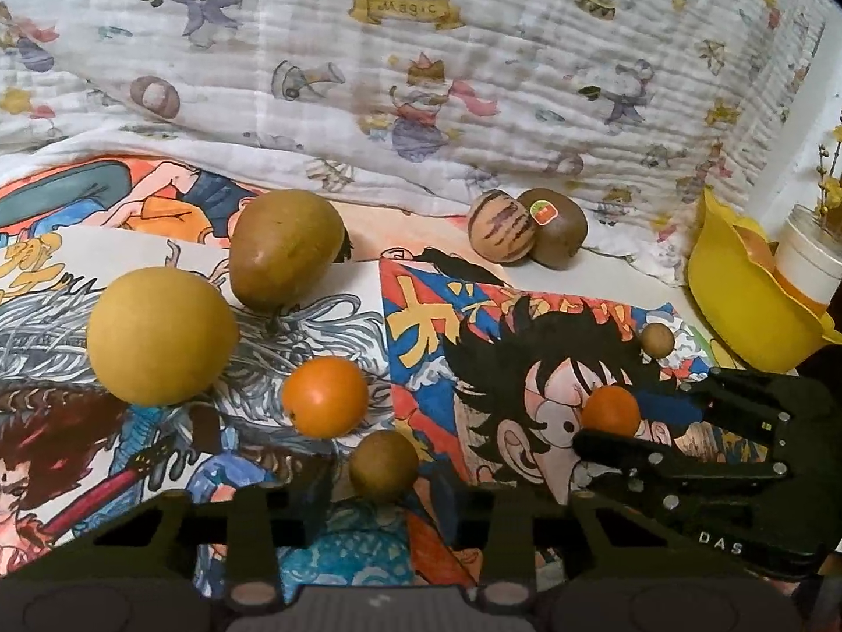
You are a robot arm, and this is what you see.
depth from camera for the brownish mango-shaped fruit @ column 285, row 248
19.4 centimetres.
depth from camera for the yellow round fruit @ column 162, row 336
14.2 centimetres.
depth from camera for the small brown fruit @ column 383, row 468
15.7 centimetres.
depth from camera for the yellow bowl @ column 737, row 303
29.1 centimetres.
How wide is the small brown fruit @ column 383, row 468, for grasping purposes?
2.7 centimetres.
